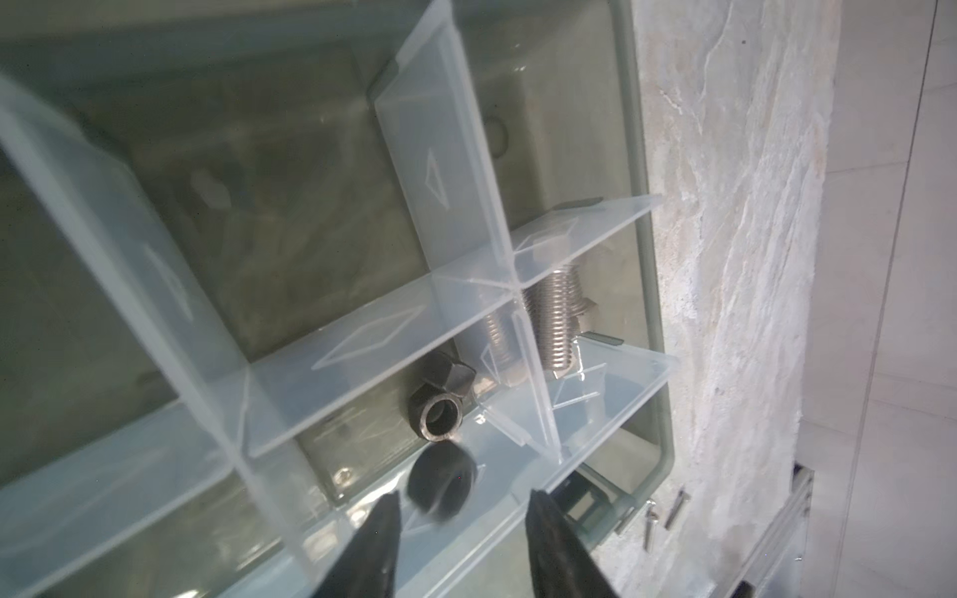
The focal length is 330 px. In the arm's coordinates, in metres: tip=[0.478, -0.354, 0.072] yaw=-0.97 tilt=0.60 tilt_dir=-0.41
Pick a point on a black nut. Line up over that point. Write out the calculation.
Black nut: pixel (433, 405)
Going straight down, the gripper lands at: (393, 426)
Offset right in the picture ≈ 0.017 m
Offset up in the picture ≈ 0.007 m
Picture right, in the arm's axes = (cos(yaw), sin(yaw)) = (cos(-0.97), sin(-0.97)) = (0.565, -0.825)
Picture up, in the arm's axes = (-sin(yaw), cos(yaw)) = (0.825, 0.565)
Move = offset right × picture right + offset up × picture up = 0.017 × (0.565, -0.825) + 0.007 × (0.825, 0.565) = (0.015, -0.010) m
Target = tip + move = (0.478, -0.354) + (0.015, -0.010) = (0.493, -0.364) m
Length of the move = √(0.015² + (-0.010)²) = 0.018 m
Lined up before the move (within 0.02 m)? 0.018 < 0.02, so yes
